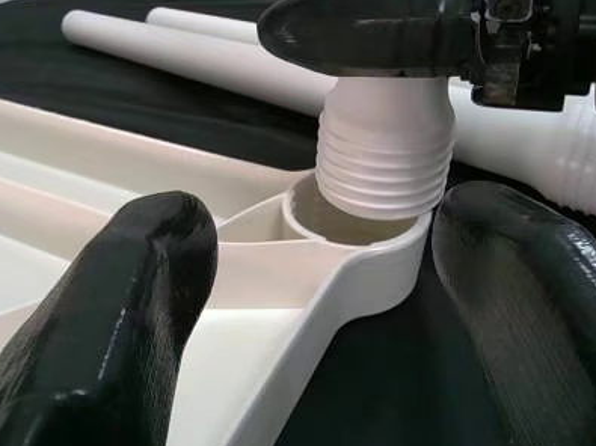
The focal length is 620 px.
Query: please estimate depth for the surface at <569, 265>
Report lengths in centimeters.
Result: about 7.0 centimeters
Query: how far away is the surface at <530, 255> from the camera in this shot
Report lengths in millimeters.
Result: about 74 millimeters
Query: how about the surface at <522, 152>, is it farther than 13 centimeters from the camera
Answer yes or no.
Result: yes
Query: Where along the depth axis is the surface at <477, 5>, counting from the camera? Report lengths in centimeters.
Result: about 15.3 centimeters
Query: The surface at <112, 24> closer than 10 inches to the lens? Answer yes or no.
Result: no
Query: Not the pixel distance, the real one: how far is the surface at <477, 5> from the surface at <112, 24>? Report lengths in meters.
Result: about 0.368 meters
